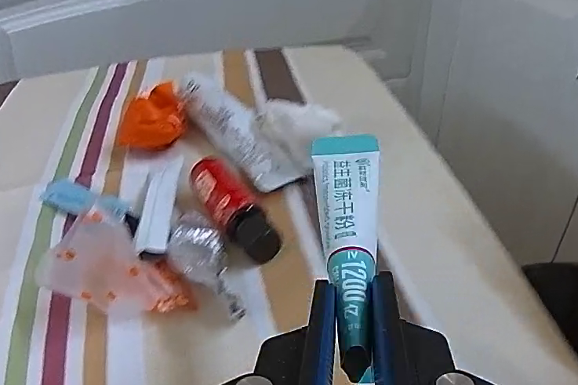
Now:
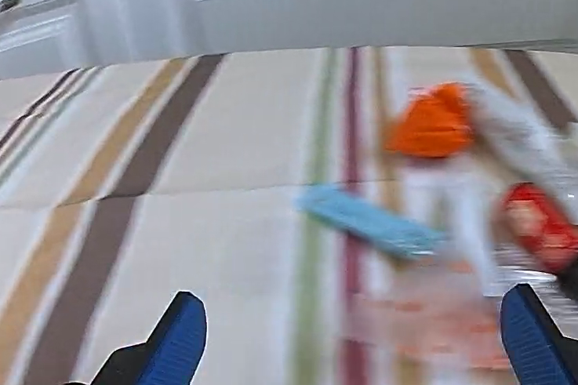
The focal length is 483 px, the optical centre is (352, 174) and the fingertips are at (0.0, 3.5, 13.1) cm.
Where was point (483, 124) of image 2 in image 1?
[197, 114]
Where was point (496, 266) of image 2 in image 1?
[174, 229]
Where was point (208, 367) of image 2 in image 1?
out of view
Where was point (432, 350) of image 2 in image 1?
[106, 297]
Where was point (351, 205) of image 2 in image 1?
[74, 193]
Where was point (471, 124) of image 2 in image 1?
[187, 115]
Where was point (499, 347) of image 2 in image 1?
[162, 293]
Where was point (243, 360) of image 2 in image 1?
out of view
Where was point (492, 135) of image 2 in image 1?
[204, 123]
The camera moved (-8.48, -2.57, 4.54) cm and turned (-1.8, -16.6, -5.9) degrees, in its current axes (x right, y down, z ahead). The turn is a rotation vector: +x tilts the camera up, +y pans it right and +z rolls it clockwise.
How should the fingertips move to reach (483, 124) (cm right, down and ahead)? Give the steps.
Same point in image 1: (197, 114)
Lens distortion: too large to triangulate
Depth by eye ≈ 28.4 cm
Right of the camera ≈ 8.0 cm
Down from the camera ≈ -3.1 cm
From the fingertips = (right, down, depth) − fingertips = (8.0, -3.1, 28.4) − (0.0, 3.5, 13.1) = (8.0, -6.6, 15.3) cm
Between the fingers? no
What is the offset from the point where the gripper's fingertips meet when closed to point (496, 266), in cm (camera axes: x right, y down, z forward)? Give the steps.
Same point in image 1: (174, 229)
Lens distortion: too large to triangulate
Depth by eye ≈ 20.0 cm
Right of the camera ≈ 6.2 cm
Down from the camera ≈ 4.0 cm
From the fingertips = (right, down, depth) − fingertips = (6.2, 4.0, 20.0) − (0.0, 3.5, 13.1) = (6.2, 0.5, 6.9) cm
Between the fingers? no
